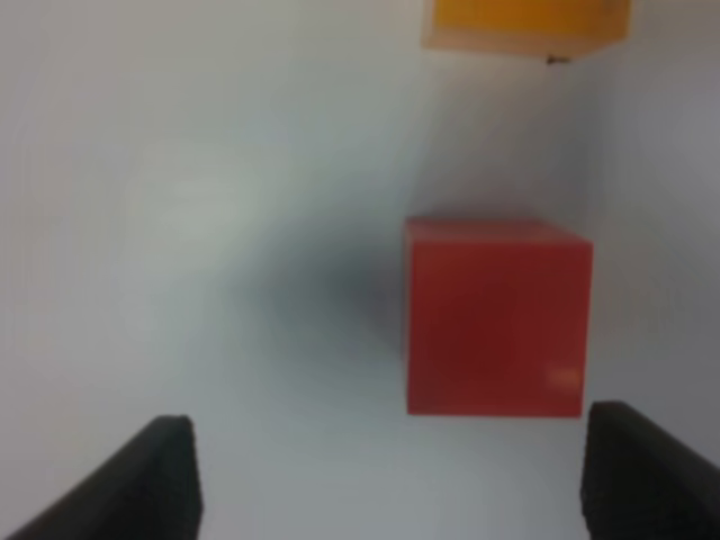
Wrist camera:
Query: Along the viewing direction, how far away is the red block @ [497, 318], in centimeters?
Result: 14.2 centimeters.
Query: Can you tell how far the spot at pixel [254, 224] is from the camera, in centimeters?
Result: 18.0 centimeters.
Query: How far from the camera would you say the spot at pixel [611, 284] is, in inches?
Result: About 7.1 inches from the camera.
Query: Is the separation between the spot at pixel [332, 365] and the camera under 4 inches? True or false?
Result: False
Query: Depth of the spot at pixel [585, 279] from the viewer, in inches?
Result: I'd estimate 5.6 inches.
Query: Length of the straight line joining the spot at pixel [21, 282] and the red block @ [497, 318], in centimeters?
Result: Roughly 12.6 centimeters in a straight line.
